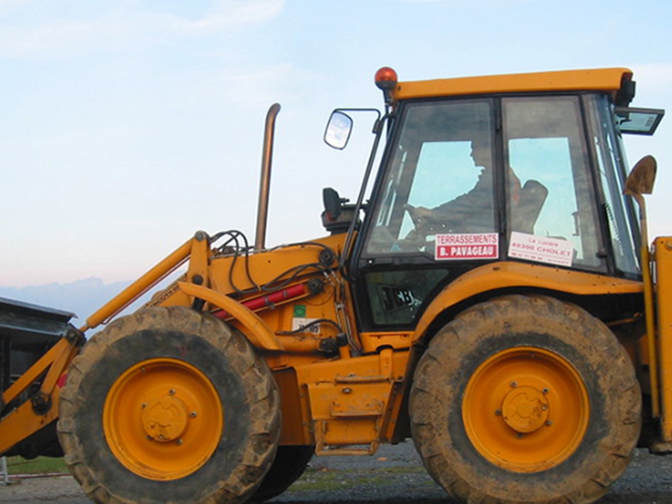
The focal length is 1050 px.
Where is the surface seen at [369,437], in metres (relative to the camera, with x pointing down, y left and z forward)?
(1.21, -0.22, 6.79)

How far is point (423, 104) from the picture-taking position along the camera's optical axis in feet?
23.4

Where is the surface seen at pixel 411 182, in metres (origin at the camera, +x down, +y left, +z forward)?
(-0.47, -0.51, 7.03)

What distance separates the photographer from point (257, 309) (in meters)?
7.44

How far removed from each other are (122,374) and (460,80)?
2997 mm

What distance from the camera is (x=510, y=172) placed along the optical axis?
6.88 m

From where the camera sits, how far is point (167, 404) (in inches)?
272

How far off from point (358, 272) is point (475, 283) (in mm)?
860

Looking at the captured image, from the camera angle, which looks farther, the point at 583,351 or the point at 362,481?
the point at 362,481

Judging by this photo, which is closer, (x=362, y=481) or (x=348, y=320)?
(x=348, y=320)

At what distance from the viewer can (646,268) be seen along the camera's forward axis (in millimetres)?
6427

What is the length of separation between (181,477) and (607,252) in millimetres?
3115

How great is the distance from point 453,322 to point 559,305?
0.66 m

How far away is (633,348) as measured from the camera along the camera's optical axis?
6.91 metres

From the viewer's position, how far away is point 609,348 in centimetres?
635

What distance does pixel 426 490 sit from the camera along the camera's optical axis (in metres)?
9.89

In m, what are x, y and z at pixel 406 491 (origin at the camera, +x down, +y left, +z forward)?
(2.27, -0.66, 9.90)

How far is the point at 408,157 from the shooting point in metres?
7.09

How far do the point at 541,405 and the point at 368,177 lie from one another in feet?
6.30

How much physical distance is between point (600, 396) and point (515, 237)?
116cm
